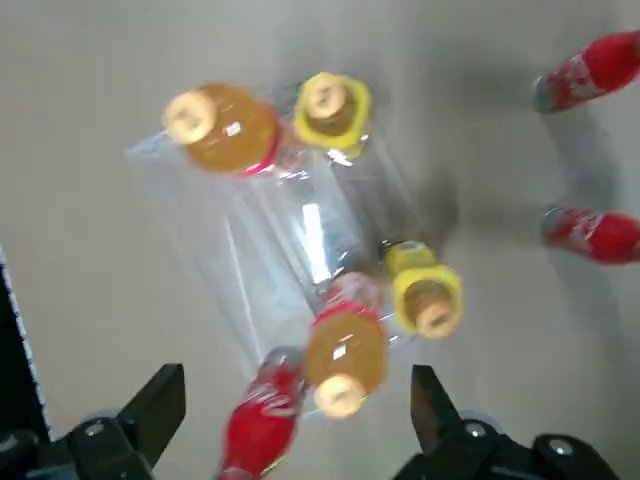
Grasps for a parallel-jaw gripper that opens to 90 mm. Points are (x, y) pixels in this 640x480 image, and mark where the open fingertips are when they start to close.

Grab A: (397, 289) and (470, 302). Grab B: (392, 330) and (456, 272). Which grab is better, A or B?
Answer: A

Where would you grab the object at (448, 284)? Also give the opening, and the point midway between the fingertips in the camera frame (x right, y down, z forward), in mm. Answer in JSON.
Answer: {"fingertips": [[421, 349], [462, 276]], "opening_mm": 73, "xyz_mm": [103, 58, 332]}

